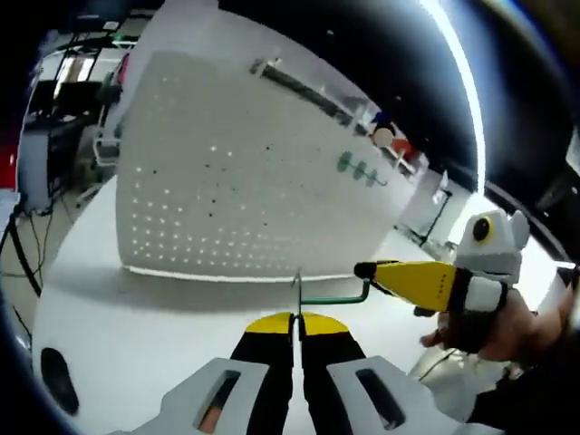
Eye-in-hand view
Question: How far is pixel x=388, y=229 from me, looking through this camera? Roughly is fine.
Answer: Approximately 23in.

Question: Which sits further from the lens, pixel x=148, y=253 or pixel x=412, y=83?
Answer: The more distant is pixel x=412, y=83.

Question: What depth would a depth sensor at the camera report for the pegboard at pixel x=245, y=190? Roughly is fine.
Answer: It's about 12in away.

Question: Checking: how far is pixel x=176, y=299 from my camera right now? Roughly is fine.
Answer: Roughly 11in from the viewpoint.

